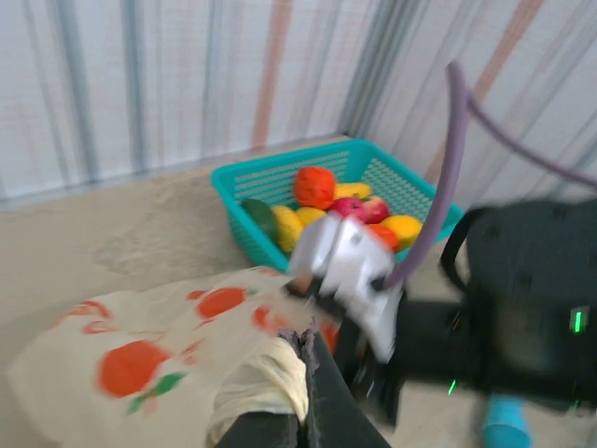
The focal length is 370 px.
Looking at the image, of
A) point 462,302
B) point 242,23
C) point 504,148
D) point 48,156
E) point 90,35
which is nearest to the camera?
point 462,302

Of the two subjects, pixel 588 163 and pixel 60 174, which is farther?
pixel 588 163

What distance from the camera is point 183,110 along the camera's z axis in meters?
0.654

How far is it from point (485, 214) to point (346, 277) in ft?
0.234

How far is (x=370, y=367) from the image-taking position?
8.21 inches

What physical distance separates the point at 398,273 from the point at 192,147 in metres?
0.635

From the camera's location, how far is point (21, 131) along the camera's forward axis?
1.677ft

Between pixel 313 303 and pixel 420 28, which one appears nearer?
pixel 313 303

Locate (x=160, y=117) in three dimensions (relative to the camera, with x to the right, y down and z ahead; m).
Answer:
(-0.234, -0.183, 0.634)

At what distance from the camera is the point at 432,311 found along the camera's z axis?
222 mm

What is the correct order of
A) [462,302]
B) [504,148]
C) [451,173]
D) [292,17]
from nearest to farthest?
[451,173], [462,302], [292,17], [504,148]

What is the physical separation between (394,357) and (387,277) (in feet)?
0.272

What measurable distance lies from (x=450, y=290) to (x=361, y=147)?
30.7 centimetres

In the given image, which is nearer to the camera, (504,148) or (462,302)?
(462,302)

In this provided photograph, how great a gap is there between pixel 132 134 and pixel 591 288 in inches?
25.55

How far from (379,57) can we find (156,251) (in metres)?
0.675

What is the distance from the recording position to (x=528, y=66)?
2.157ft

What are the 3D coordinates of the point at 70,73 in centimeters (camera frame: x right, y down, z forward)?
(-31.5, -20.8, 50.5)

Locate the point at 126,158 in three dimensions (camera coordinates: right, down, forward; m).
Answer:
(-0.298, -0.112, 0.641)

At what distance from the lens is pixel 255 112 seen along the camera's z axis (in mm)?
763

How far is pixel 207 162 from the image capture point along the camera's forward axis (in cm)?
74.3

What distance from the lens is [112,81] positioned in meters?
0.547

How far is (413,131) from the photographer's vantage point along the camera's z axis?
2.833ft
